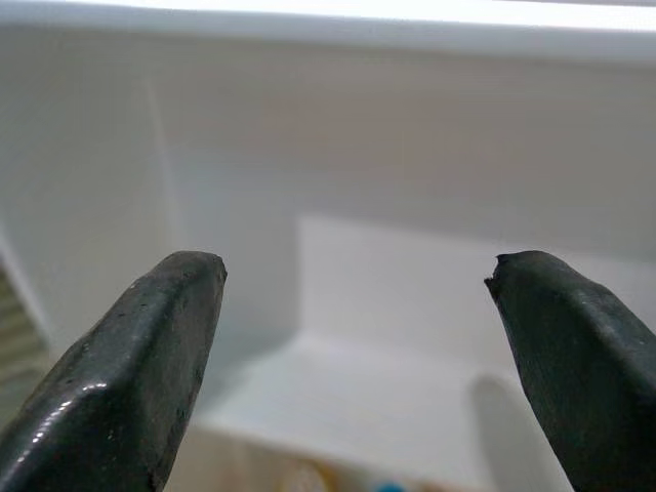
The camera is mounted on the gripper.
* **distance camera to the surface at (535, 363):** 3 inches
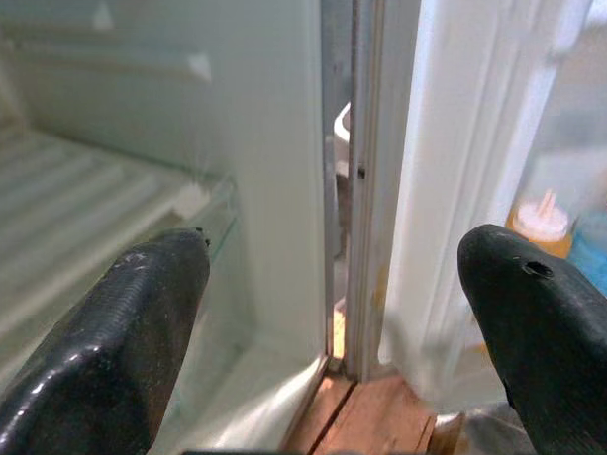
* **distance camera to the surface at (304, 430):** 18 inches
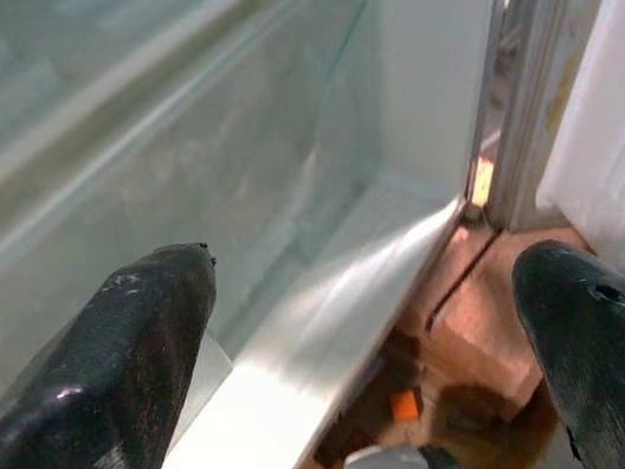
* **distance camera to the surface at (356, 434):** 24 inches
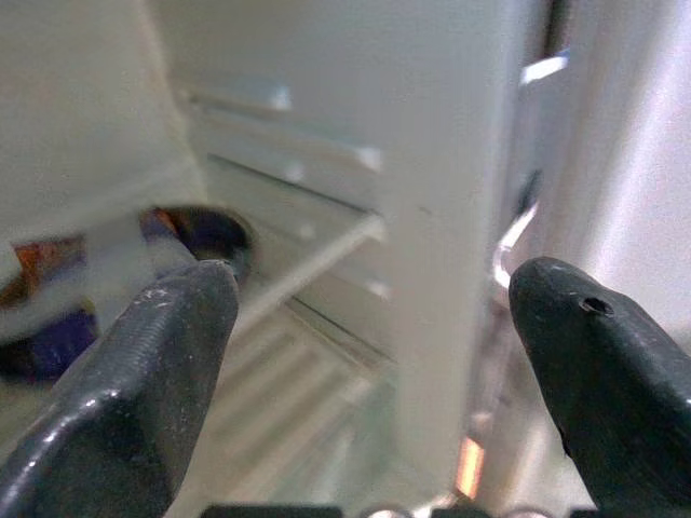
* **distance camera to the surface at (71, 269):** 12 inches
